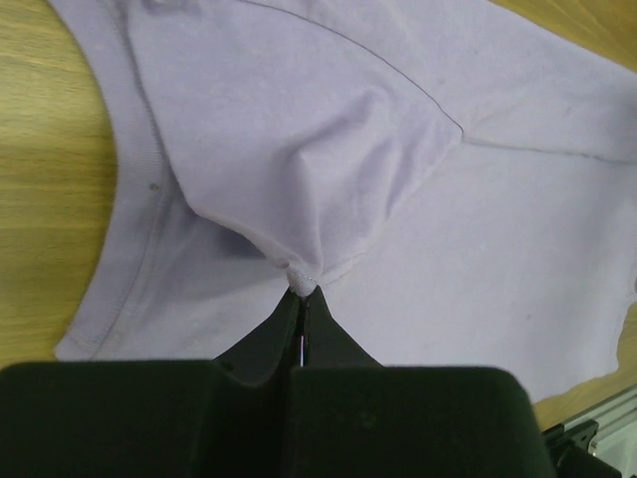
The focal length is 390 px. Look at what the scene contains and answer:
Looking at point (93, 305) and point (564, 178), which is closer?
point (93, 305)

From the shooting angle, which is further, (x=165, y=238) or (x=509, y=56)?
(x=509, y=56)

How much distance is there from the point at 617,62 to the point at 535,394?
0.371 m

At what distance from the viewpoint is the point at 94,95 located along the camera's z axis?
167 mm

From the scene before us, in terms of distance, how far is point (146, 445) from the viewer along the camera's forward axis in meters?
0.030

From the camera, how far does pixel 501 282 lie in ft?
1.191

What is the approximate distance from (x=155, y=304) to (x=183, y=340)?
0.087ft

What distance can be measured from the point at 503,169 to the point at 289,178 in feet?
0.685

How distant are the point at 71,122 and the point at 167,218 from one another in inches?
2.24

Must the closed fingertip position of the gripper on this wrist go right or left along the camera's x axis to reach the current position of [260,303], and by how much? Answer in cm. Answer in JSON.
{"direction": "left", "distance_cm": 3.0}

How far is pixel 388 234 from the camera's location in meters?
0.273

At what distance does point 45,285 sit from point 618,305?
644 millimetres

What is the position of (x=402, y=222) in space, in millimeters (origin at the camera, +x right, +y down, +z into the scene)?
(58, -15, 277)

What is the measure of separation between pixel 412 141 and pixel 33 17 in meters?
0.207

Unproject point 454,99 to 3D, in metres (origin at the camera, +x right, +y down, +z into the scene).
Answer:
(0.094, -0.102, 0.274)

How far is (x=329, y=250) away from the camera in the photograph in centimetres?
22.2

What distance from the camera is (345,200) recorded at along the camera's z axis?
232 millimetres

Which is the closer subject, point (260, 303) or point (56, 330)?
point (56, 330)

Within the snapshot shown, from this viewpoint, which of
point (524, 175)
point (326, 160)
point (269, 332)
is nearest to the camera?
point (269, 332)

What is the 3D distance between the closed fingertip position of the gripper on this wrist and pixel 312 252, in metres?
0.058

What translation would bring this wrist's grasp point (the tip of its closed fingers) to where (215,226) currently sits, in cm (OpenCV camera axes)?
(-4.9, -2.8, 5.6)

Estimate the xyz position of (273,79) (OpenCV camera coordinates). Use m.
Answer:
(-0.025, -0.087, 0.205)

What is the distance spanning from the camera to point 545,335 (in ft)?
1.426

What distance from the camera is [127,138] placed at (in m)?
0.176

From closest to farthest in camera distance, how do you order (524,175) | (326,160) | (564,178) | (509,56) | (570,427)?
(326,160) < (509,56) < (524,175) < (564,178) < (570,427)

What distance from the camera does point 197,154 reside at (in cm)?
19.2

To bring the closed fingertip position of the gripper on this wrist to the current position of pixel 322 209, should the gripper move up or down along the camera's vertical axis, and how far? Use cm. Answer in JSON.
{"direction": "up", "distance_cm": 3.8}
